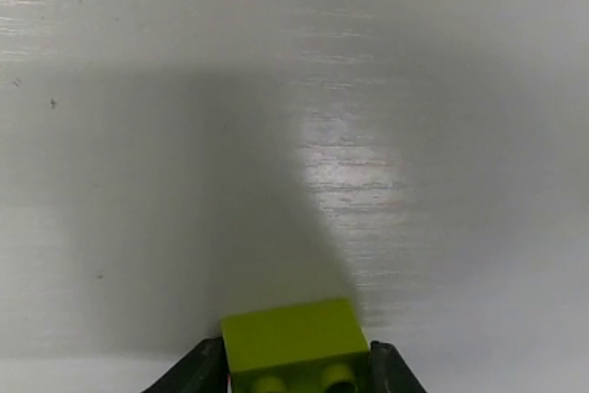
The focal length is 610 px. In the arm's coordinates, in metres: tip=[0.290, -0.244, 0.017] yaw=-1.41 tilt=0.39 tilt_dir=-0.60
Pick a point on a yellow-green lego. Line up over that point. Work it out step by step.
Yellow-green lego: at (293, 378)
Where the gripper would land: (280, 357)
Offset right in the image ≈ 0.000 m
Offset up in the image ≈ 0.005 m, after correcting for the viewing angle (in raw pixels, the point is below the landing spot)
Image right, in the arm's axes = (cos(yaw), sin(yaw)) = (cos(-1.41), sin(-1.41)) = (0.160, -0.987)
Image up, in the arm's axes = (-sin(yaw), cos(yaw)) = (0.987, 0.160)
Move = offset right × image right + offset up × image up = 0.000 × (0.160, -0.987) + 0.005 × (0.987, 0.160) = (0.005, 0.001) m
Goal = tip + move = (0.290, -0.244) + (0.005, 0.001) = (0.295, -0.243) m
Length of the move = √(0.005² + 0.001²) = 0.005 m
Already lined up (within 0.02 m)? 0.005 < 0.02, so yes
